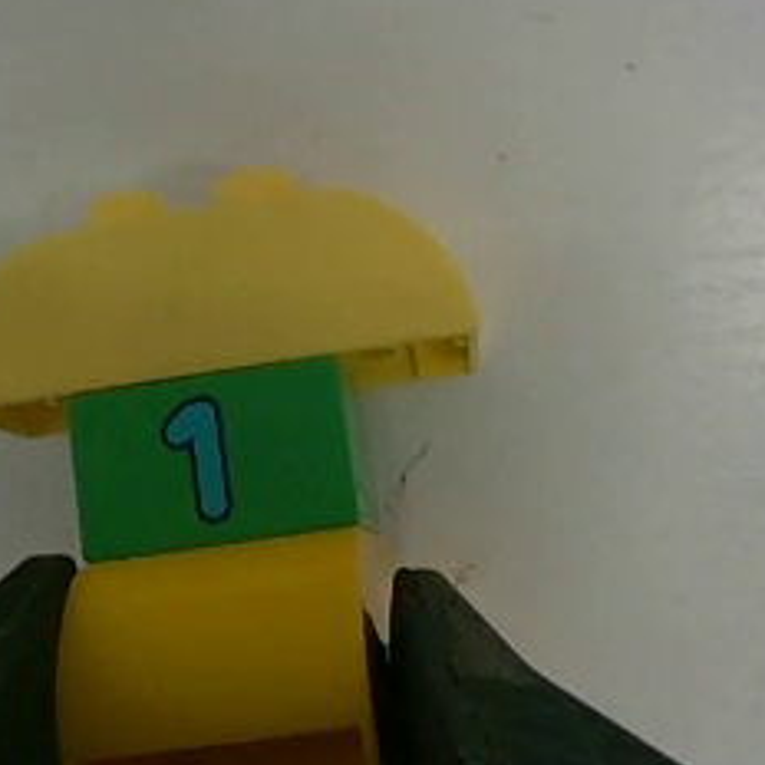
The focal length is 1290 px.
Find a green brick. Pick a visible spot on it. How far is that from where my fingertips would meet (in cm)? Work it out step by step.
Where the fingertips would meet: at (231, 587), depth ≈ 14.9 cm
Green brick: at (212, 459), depth ≈ 14.3 cm
Forward = object depth − fingertip depth = 14.3 − 14.9 = -0.6 cm
Right of the fingertips ≈ -0.2 cm
Down from the fingertips ≈ -1.5 cm
Straight-line distance = √(forward² + right² + down²) = √((-0.6)² + (-0.2)² + (-1.5)²) = 1.6 cm
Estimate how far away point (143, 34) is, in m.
0.177
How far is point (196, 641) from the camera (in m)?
0.130
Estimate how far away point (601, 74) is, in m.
0.164
